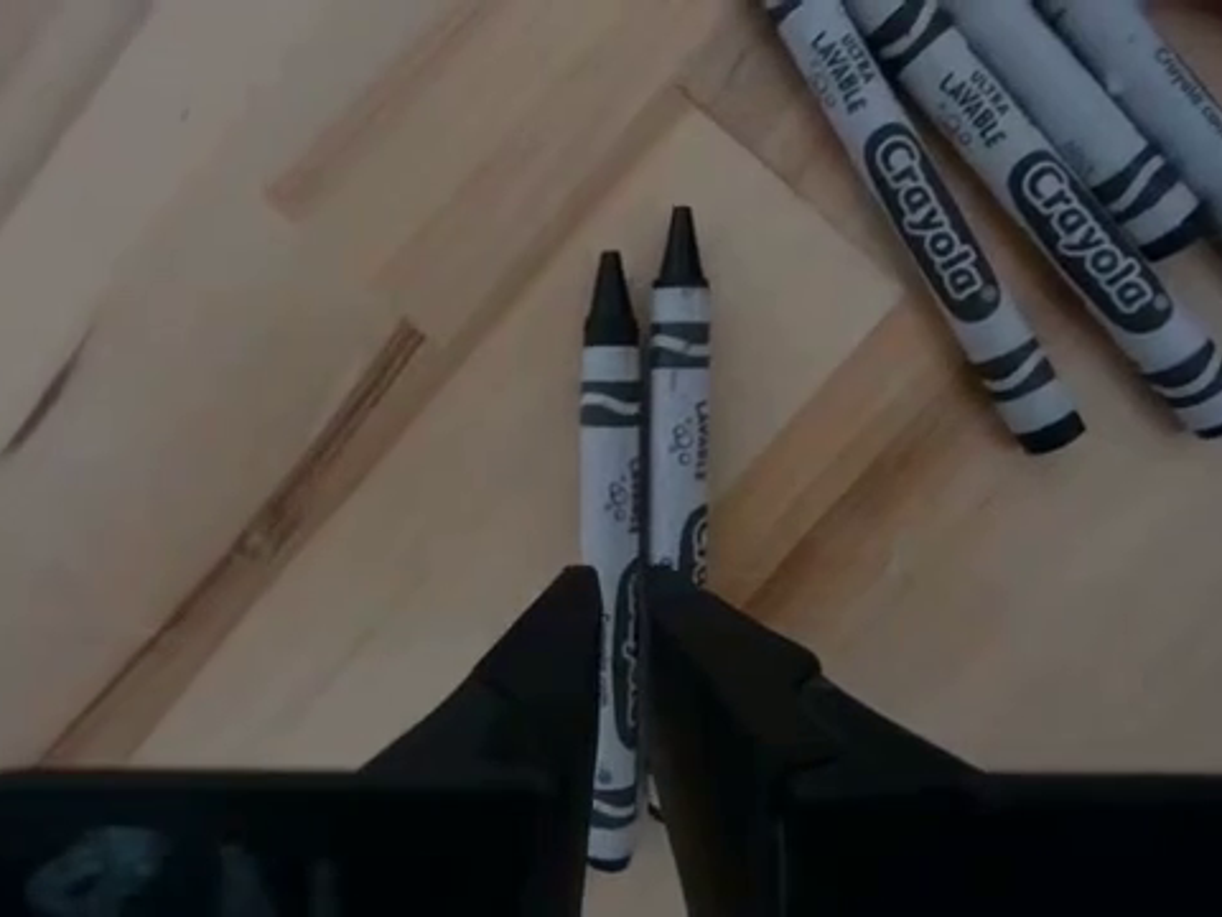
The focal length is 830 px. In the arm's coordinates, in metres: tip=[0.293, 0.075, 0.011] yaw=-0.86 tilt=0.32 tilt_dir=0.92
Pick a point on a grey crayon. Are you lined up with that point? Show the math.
Grey crayon: pixel (1047, 199)
Where the gripper would land: (631, 582)
Gap right in the image ≈ 0.057 m
Gap up in the image ≈ 0.055 m
Image right, in the arm's axes = (cos(yaw), sin(yaw)) = (cos(-0.86), sin(-0.86)) = (0.652, -0.758)
Image up, in the arm's axes = (-sin(yaw), cos(yaw)) = (0.758, 0.652)
Move = gap right × image right + gap up × image up = 0.057 × (0.652, -0.758) + 0.055 × (0.758, 0.652) = (0.079, -0.007) m
New position = tip + move = (0.293, 0.075) + (0.079, -0.007) = (0.372, 0.068) m
Length of the move = √(0.079² + (-0.007)²) = 0.079 m
Lined up (within 0.02 m)? 0.079 ≥ 0.02, so no
